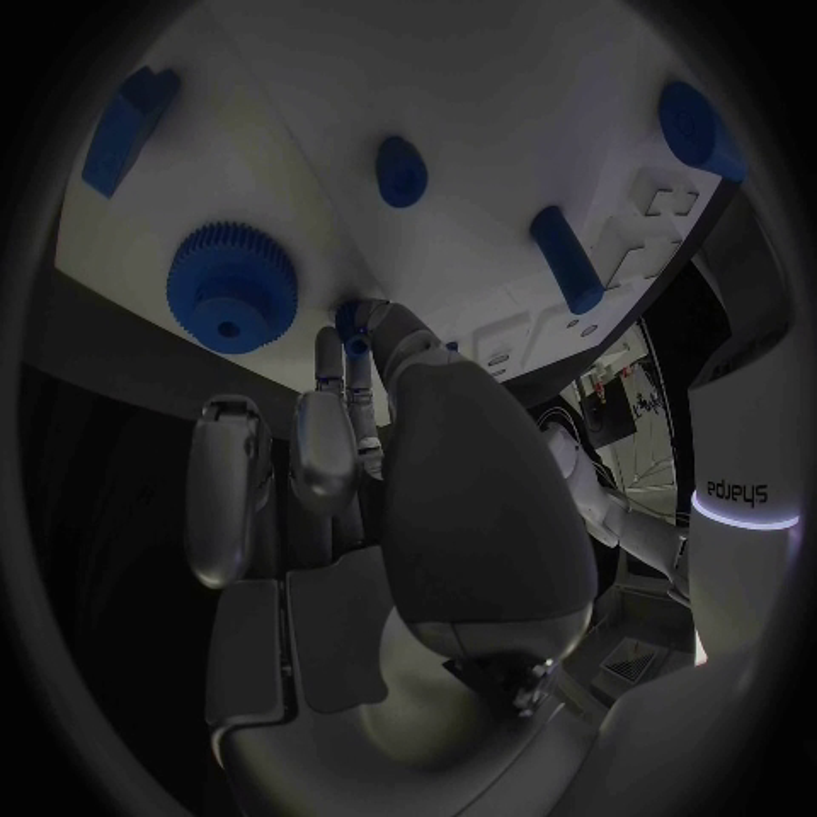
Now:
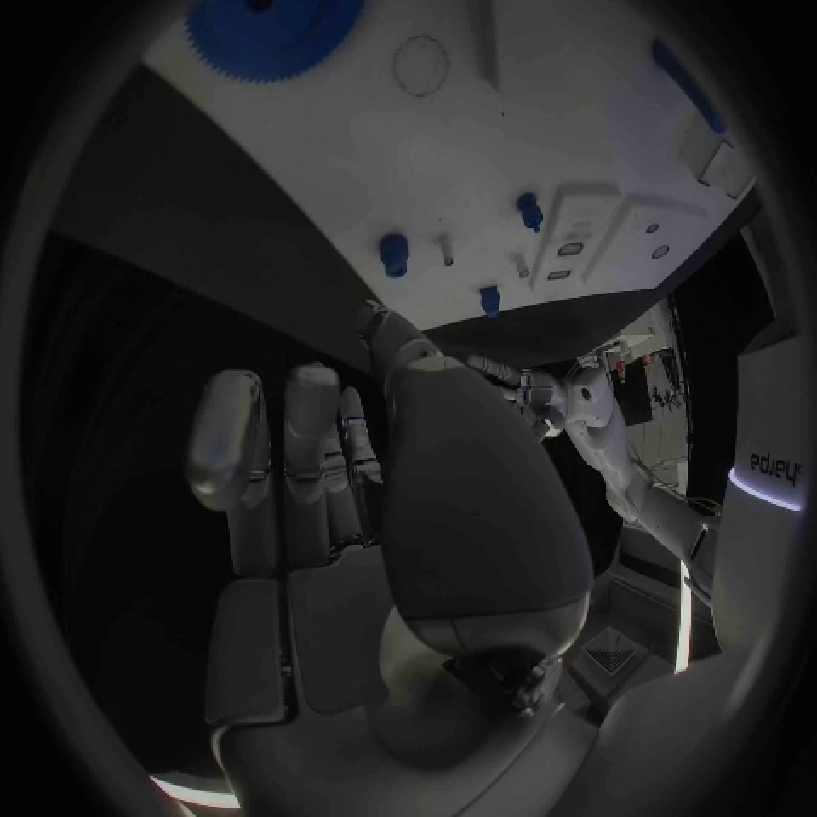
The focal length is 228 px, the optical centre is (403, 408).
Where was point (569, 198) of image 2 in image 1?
[483, 339]
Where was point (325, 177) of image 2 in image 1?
[296, 373]
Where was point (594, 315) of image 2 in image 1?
[547, 376]
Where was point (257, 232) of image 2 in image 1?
[252, 399]
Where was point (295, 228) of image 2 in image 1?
[279, 395]
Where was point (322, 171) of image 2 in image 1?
[293, 371]
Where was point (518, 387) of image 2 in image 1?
hidden
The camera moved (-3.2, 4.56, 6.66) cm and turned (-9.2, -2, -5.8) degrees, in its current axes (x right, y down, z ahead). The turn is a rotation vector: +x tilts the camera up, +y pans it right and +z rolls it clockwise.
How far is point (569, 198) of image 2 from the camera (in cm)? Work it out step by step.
Match in image 1: (483, 339)
Lens distortion: too large to triangulate
Estimated depth ≈ 10.3 cm
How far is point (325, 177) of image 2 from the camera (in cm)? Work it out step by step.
Match in image 1: (296, 373)
Lens distortion: too large to triangulate
Estimated depth ≈ 9.7 cm
